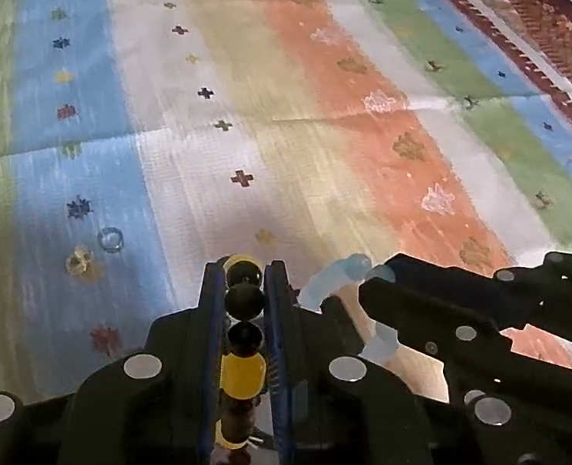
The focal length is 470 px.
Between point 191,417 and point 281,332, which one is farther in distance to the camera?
point 281,332

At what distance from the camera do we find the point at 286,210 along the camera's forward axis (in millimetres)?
402

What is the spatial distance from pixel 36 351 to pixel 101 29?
14.80 inches

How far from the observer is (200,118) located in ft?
1.423

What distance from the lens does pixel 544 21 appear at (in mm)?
817

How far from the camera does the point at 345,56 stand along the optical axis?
21.74 inches

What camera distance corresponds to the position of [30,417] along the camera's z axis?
2.52 inches

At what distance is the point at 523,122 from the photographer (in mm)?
574

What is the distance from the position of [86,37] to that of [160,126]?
6.61 inches

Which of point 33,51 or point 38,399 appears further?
point 33,51

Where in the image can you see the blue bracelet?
[334, 278]

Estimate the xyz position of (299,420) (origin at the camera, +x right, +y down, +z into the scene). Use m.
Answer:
(0.003, 0.030, 0.070)

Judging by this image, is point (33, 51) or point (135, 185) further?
point (33, 51)

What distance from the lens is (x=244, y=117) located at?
44.9cm

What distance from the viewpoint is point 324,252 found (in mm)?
389

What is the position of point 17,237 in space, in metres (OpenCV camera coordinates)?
(-0.207, 0.010, 0.326)

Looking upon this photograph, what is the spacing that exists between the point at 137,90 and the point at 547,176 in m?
0.490

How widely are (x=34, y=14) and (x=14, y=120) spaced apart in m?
0.184
